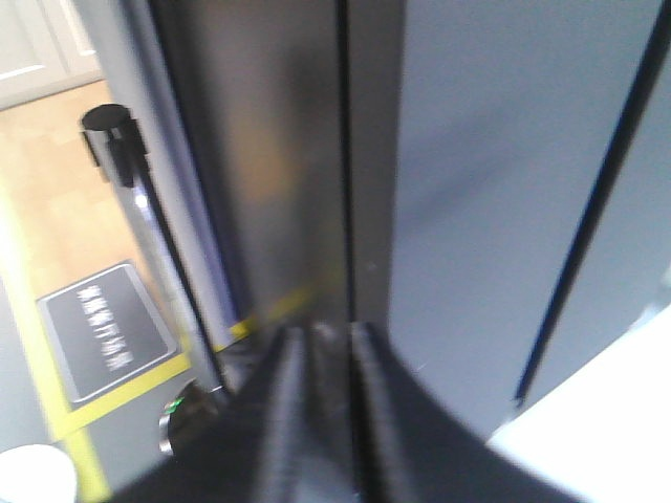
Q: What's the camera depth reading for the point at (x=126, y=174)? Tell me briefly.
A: Roughly 71.2 cm.
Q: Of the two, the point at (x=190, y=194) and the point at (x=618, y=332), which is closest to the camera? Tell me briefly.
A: It looks like the point at (x=190, y=194) is nearer.
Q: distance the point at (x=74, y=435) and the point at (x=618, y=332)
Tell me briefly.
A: 137.4 cm
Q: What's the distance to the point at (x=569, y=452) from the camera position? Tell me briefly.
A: Estimated at 115.4 cm.
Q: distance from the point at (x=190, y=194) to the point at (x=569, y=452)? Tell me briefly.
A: Straight line: 100.5 cm.
